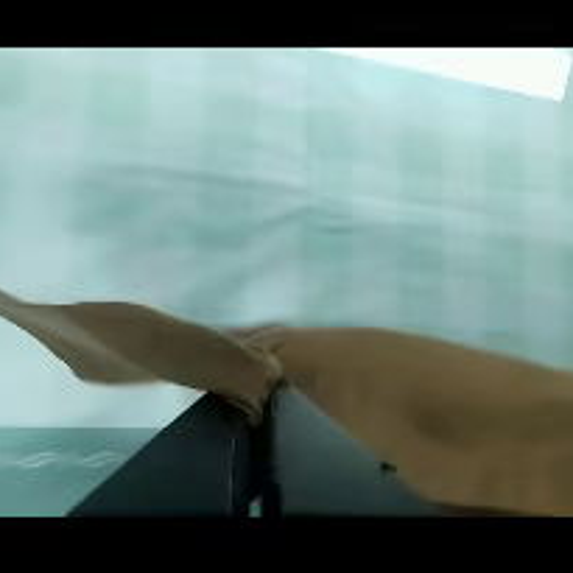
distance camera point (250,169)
46.1 cm

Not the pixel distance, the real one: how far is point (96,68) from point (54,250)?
12.4 cm

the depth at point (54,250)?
40.1 cm

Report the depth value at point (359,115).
50.3 cm

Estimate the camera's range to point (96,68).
43.0 cm

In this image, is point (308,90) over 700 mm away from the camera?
no

